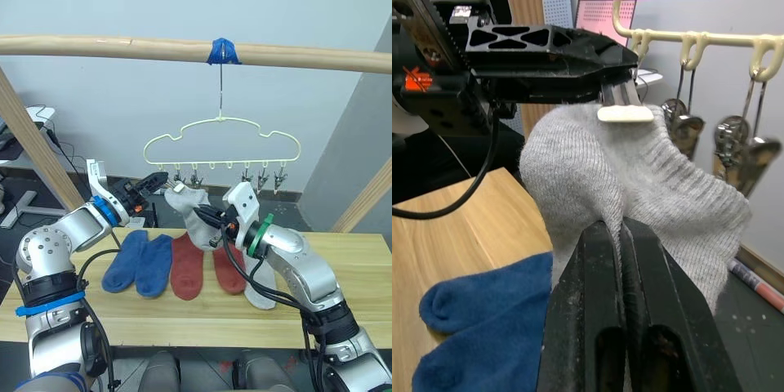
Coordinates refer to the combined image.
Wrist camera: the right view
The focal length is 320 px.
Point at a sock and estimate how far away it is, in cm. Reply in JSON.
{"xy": [651, 189], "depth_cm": 11.6}
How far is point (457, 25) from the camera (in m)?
0.127
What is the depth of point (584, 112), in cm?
12.4
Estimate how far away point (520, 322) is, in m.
0.305
